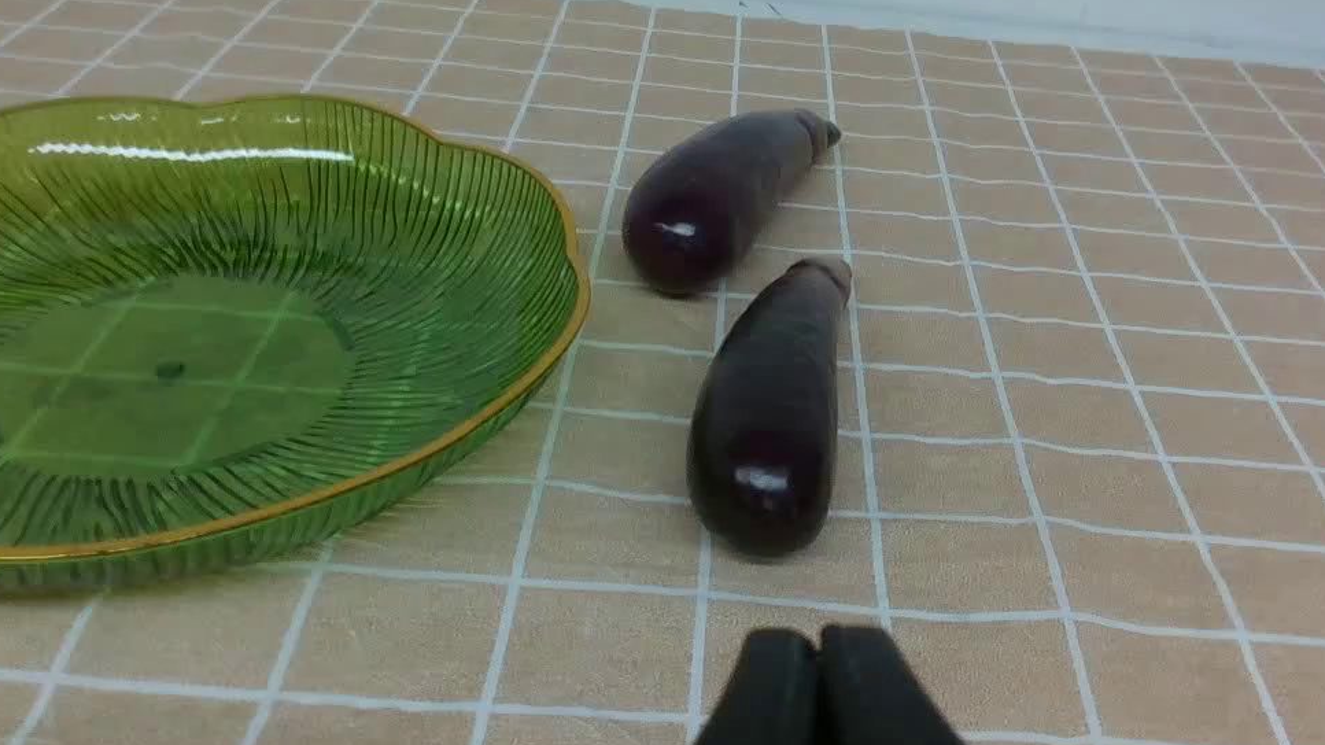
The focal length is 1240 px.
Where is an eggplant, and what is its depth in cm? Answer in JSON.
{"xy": [711, 188], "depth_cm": 43.0}
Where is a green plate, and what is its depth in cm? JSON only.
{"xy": [229, 305], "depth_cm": 40.7}
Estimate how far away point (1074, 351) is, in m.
0.445
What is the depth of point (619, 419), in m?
0.382
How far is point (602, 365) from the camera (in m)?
0.406
